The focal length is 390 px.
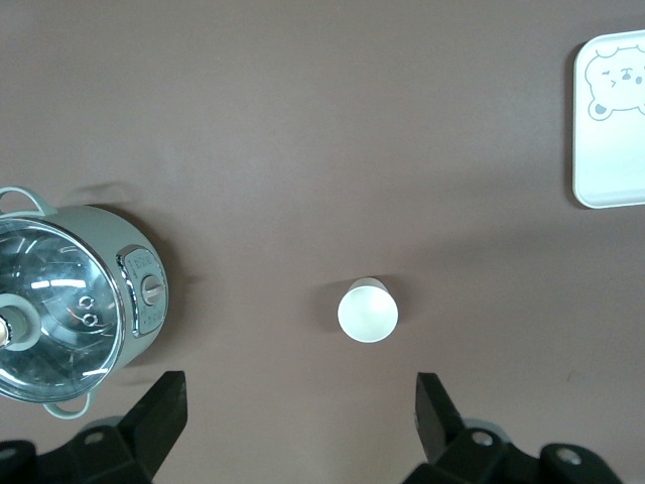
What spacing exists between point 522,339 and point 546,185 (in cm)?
22.9

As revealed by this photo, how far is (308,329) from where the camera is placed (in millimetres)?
602

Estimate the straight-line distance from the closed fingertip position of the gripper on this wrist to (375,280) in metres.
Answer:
0.407

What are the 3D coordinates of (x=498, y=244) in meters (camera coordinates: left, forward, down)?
(-0.248, 0.560, -0.003)

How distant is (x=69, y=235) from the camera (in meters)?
0.457

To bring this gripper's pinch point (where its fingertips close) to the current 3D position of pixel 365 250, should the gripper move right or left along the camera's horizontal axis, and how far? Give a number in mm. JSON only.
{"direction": "right", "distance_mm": 68}

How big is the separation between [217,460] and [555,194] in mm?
676

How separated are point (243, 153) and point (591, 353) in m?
0.593

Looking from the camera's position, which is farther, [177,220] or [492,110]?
[177,220]

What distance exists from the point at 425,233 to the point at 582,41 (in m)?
0.319

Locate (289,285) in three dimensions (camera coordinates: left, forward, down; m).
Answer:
(0.054, 0.592, 0.060)

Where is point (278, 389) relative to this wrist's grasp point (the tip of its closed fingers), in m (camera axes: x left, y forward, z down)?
(0.065, 0.459, 0.167)

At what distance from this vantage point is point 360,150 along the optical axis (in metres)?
0.550

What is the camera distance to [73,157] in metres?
0.579

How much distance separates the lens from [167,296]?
574 mm

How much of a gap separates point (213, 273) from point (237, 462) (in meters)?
0.327

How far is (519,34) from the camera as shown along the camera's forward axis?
511 millimetres

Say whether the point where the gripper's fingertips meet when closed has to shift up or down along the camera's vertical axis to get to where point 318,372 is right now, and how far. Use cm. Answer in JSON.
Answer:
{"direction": "down", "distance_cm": 13.6}

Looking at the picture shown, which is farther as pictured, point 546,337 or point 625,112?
point 546,337

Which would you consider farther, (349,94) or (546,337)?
(546,337)

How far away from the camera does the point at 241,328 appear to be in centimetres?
60.9

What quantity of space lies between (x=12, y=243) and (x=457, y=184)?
61.0 centimetres

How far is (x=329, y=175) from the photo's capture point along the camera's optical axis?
559mm

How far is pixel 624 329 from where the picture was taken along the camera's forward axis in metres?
0.570

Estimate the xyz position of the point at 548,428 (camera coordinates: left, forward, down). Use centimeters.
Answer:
(-34.8, 60.4, 28.3)
